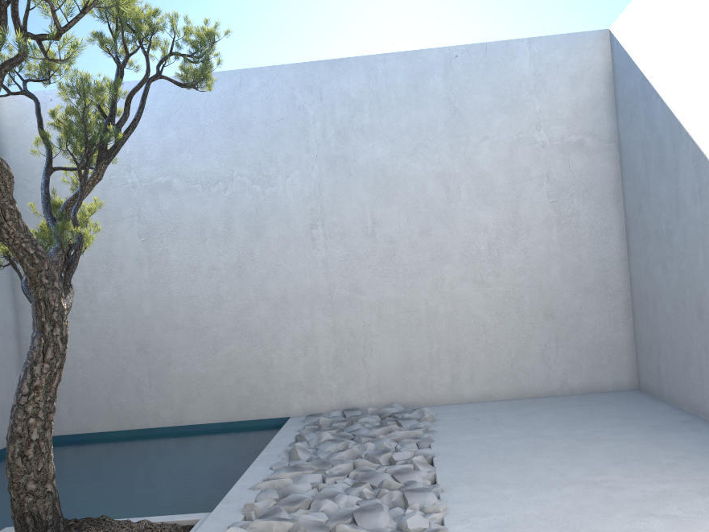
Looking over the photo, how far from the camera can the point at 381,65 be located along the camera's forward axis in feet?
18.3

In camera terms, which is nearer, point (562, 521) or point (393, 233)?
point (562, 521)

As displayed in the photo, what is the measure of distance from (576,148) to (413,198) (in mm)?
1299

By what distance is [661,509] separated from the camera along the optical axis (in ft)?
8.97

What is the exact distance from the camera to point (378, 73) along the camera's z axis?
5.59 metres

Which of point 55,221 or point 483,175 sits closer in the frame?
point 55,221

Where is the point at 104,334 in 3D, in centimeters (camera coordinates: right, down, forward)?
(-200, 55, 569)

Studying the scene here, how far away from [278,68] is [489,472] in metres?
3.57

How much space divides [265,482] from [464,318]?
7.95 feet

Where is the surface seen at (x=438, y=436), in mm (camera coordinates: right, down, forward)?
(522, 1064, 4390)

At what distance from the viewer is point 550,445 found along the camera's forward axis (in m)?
3.91

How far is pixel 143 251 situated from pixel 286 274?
1154 millimetres

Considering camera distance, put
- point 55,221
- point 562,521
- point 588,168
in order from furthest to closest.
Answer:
1. point 588,168
2. point 55,221
3. point 562,521

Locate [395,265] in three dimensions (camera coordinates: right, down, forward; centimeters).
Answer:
(32, -1, 555)

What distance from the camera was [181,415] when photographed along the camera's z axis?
5635 mm

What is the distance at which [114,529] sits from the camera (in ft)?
9.22

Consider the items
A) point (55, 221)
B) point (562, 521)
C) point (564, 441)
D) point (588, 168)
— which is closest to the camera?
point (562, 521)

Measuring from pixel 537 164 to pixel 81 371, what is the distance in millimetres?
3949

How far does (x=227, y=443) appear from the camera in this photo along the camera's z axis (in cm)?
502

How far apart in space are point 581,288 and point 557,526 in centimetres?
306

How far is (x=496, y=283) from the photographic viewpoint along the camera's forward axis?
549cm

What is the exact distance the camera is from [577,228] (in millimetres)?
5458

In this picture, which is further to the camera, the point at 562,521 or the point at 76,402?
the point at 76,402
